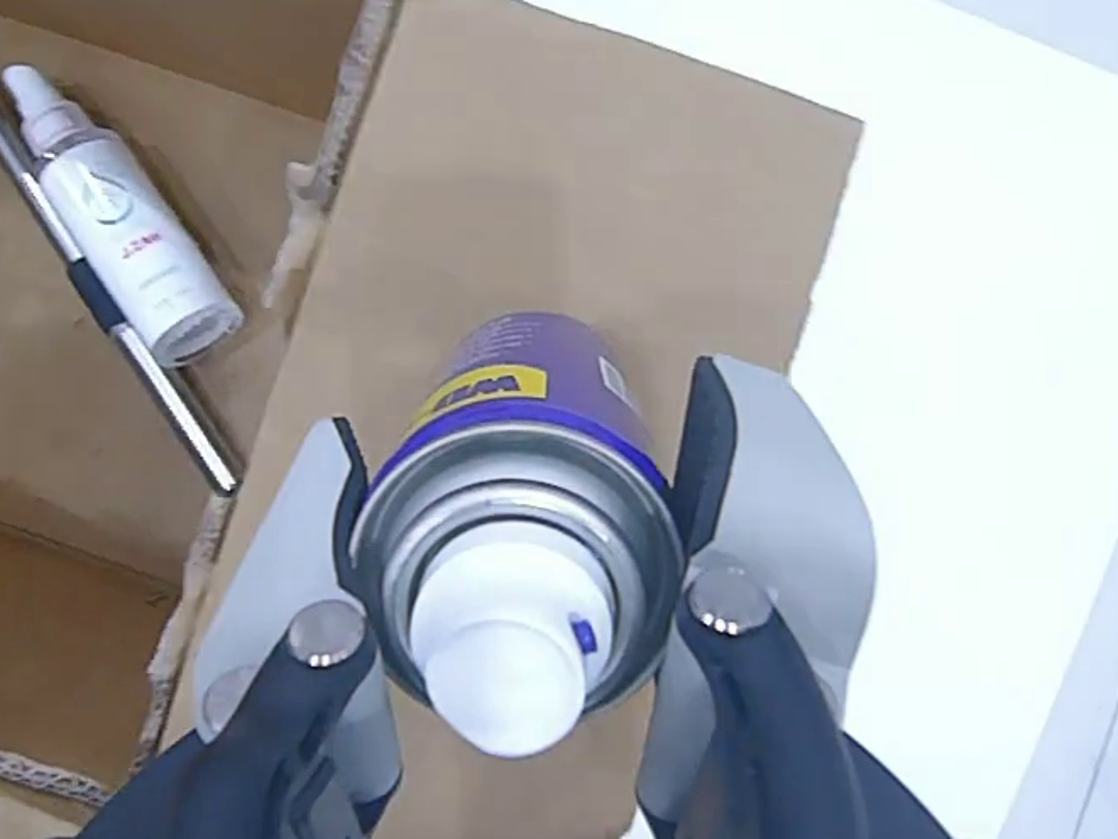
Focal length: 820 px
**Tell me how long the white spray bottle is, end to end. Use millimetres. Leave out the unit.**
141

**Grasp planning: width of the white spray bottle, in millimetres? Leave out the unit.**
36

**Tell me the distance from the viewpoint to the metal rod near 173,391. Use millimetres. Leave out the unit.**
347

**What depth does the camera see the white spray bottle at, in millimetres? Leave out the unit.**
322

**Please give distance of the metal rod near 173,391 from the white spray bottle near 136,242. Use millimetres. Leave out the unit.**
65

